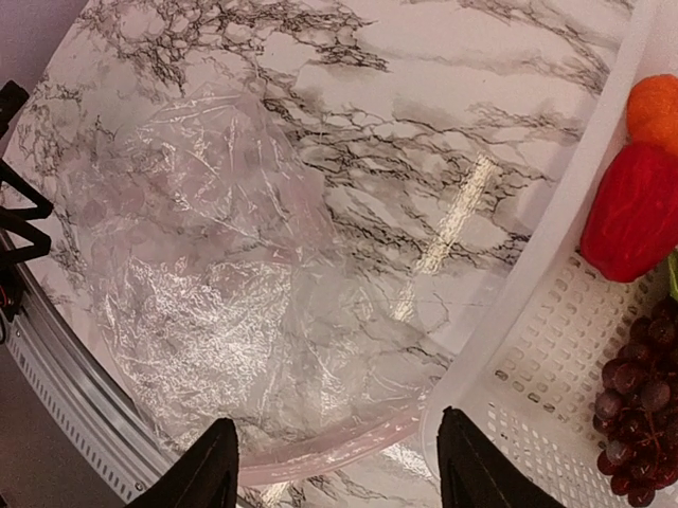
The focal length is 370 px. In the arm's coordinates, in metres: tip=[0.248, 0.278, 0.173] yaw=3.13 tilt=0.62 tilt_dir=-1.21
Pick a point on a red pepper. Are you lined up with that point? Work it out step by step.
Red pepper: at (629, 235)
Going straight down, the gripper lands at: (390, 349)
Offset right in the picture: about 0.154 m
Offset up in the picture: about 0.067 m
Picture right, in the arm's axes = (cos(yaw), sin(yaw)) = (cos(3.13), sin(3.13)) = (-1.000, 0.012)
Picture up, in the arm's axes = (-sin(yaw), cos(yaw)) = (-0.012, -1.000)
Move = offset right * picture right + offset up * picture up = 0.154 * (-1.000, 0.012) + 0.067 * (-0.012, -1.000) = (-0.155, -0.065) m
Target = tip + move = (0.248, 0.278) + (-0.155, -0.065) = (0.093, 0.213) m
Length of the move = sqrt((-0.155)^2 + (-0.065)^2) = 0.168 m
Lined up (within 0.02 m)? 0.168 >= 0.02, so no
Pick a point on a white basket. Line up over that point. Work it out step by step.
White basket: at (523, 378)
Going straight down, the gripper lands at: (390, 349)
Offset right in the picture: about 0.098 m
Offset up in the picture: about -0.025 m
Picture right, in the arm's axes = (cos(yaw), sin(yaw)) = (cos(3.13), sin(3.13)) = (-1.000, 0.012)
Picture up, in the arm's axes = (-sin(yaw), cos(yaw)) = (-0.012, -1.000)
Move = offset right * picture right + offset up * picture up = 0.098 * (-1.000, 0.012) + (-0.025) * (-0.012, -1.000) = (-0.098, 0.026) m
Target = tip + move = (0.248, 0.278) + (-0.098, 0.026) = (0.150, 0.304) m
Length of the move = sqrt((-0.098)^2 + 0.026^2) = 0.101 m
Lined up already (within 0.02 m)? 0.101 >= 0.02, so no
